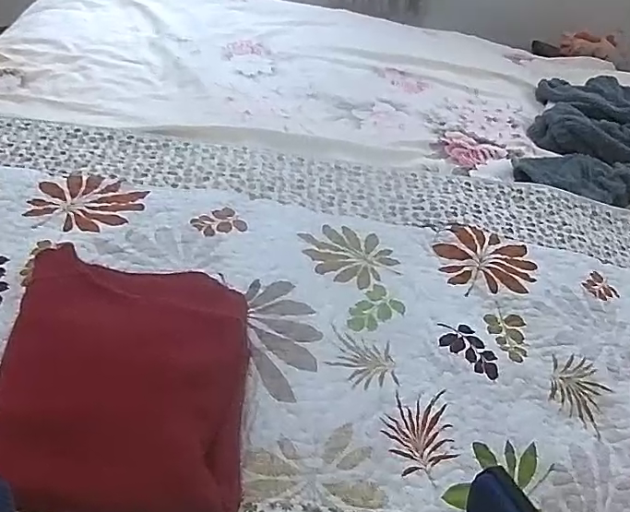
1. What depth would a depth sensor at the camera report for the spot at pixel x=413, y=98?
about 51.0 inches
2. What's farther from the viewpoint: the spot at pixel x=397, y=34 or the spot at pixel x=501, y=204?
the spot at pixel x=397, y=34
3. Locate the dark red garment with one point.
x=123, y=398
